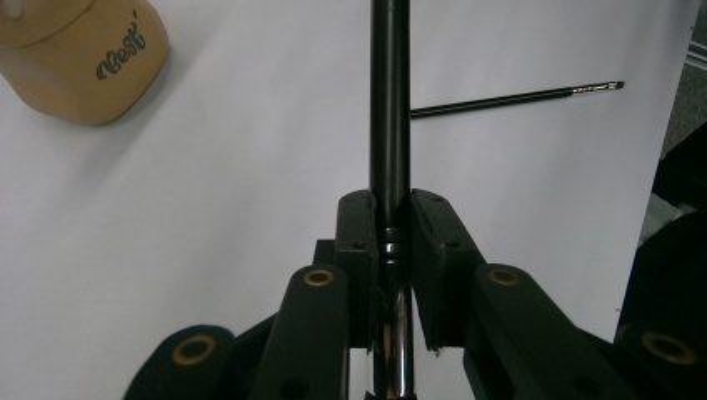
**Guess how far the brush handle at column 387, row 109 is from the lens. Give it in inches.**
approx. 3.5 in

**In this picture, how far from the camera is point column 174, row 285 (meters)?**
approx. 0.181 m

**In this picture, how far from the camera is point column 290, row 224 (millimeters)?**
approx. 192 mm

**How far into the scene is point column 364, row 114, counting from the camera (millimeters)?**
approx. 213 mm

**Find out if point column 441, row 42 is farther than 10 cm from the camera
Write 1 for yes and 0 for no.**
1

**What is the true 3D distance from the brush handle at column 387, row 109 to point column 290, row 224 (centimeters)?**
approx. 11.7 cm

